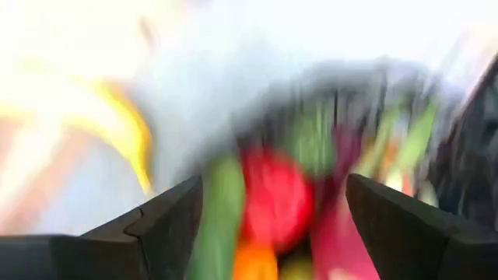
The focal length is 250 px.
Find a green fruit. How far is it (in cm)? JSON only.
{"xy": [308, 145], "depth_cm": 19.8}
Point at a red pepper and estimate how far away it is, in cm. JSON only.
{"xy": [278, 207], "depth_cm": 19.5}
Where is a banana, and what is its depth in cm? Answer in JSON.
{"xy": [43, 96], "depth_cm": 21.6}
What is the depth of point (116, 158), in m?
0.24
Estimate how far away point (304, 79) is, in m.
0.28
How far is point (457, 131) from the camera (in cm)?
34.6
